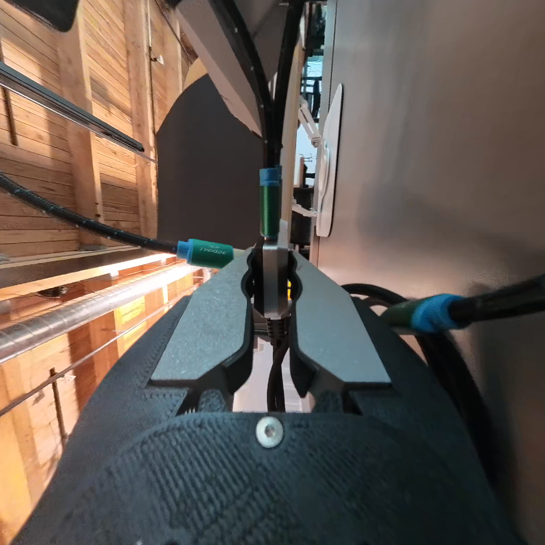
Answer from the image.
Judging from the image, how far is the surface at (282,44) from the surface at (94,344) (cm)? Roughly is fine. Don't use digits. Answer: Four hundred ten centimetres
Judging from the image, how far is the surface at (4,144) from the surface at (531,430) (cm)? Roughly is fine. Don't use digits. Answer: Three hundred forty-eight centimetres
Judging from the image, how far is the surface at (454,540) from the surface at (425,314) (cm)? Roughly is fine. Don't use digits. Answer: Six centimetres
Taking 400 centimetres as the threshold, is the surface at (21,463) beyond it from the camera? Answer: No
